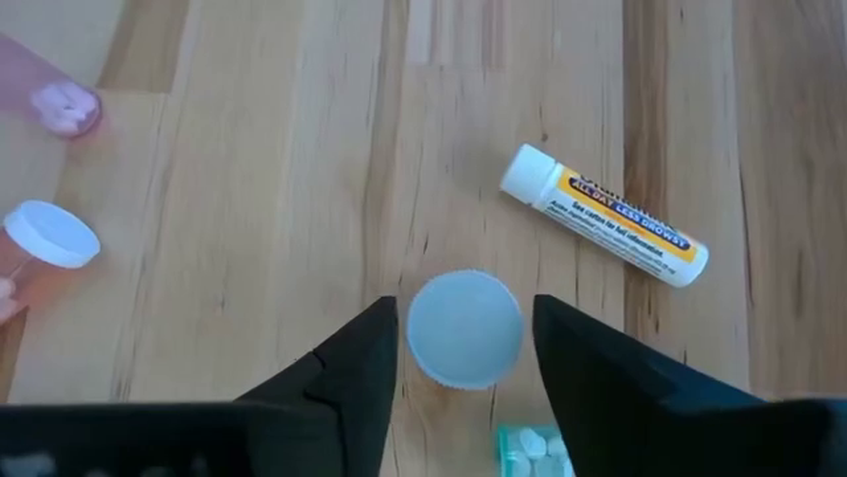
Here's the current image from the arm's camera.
- If a robot sorting these two by position mixed up its rule and ordered them right-to-left instead of left-to-right, which comes first, the narrow yellow-labelled tube or the white cap at (x=48, y=232)?
= the narrow yellow-labelled tube
- Suppose the narrow yellow-labelled tube and the white cap at (x=48, y=232) trade spots. Would the narrow yellow-labelled tube then be the one farther right in the image?
= no
